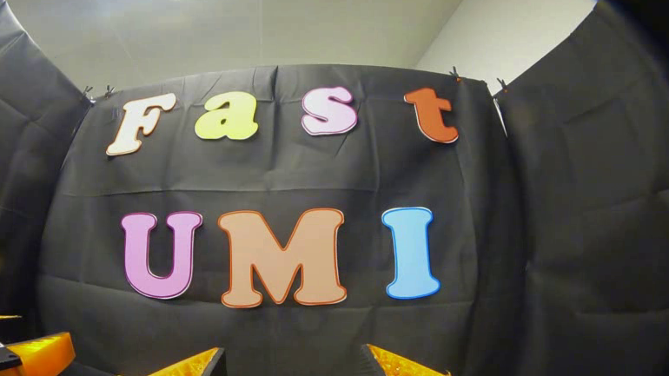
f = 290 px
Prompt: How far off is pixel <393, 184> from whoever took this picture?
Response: 87.7 cm

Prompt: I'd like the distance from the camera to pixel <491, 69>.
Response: 138.6 cm

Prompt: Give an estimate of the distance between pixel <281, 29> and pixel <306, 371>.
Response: 235.3 cm

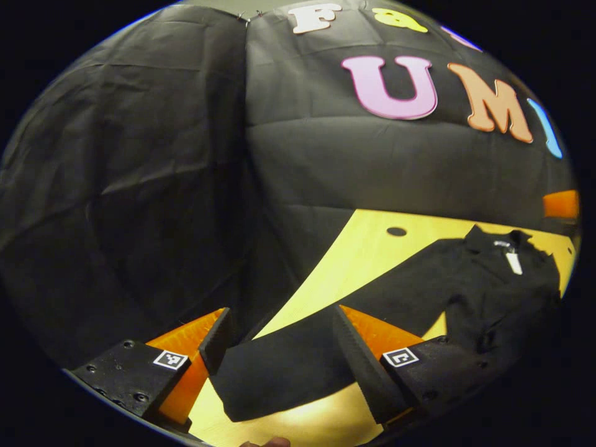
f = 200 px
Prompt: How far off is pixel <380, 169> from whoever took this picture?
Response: 55.7 cm

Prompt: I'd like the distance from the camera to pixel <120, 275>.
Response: 26.1 cm

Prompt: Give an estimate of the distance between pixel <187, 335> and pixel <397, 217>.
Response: 56.6 cm

